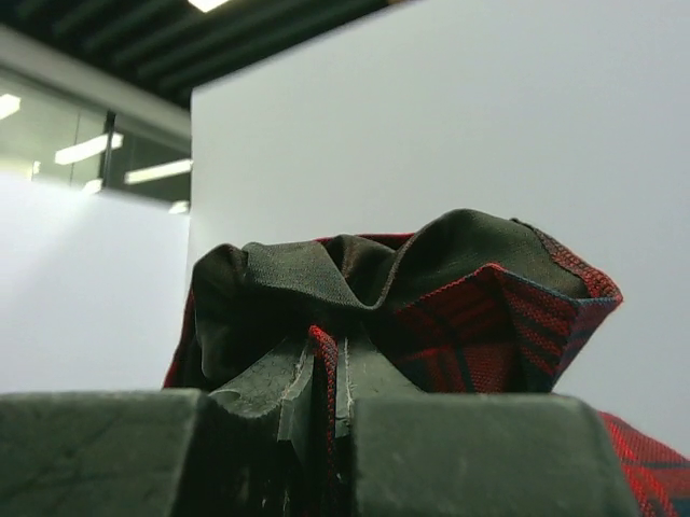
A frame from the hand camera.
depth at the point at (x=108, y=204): 76 centimetres
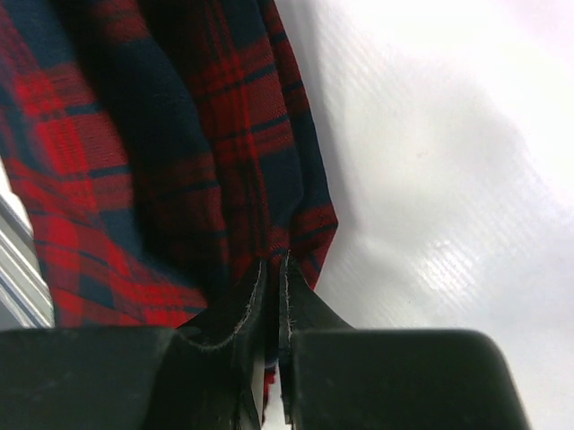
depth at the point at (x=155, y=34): 14 centimetres
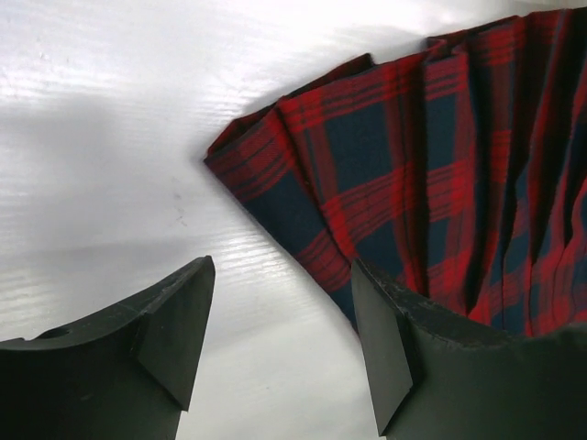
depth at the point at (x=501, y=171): 26 centimetres
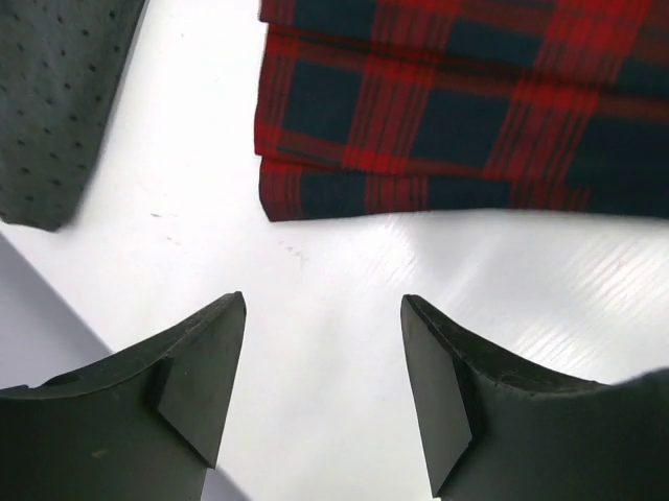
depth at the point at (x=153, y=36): 30 centimetres
